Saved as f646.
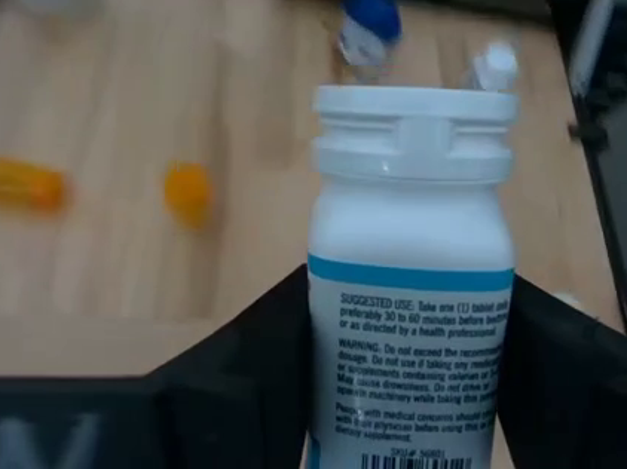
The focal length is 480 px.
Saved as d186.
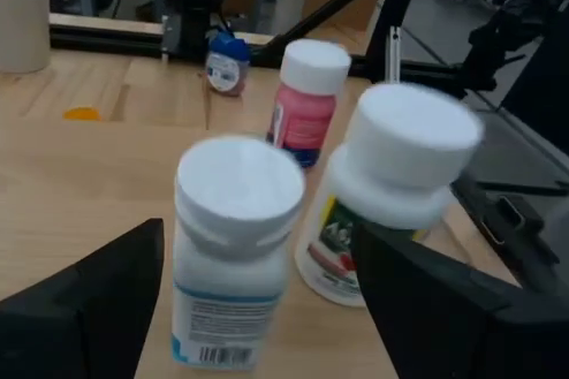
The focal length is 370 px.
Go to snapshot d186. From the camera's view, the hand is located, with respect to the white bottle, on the left.
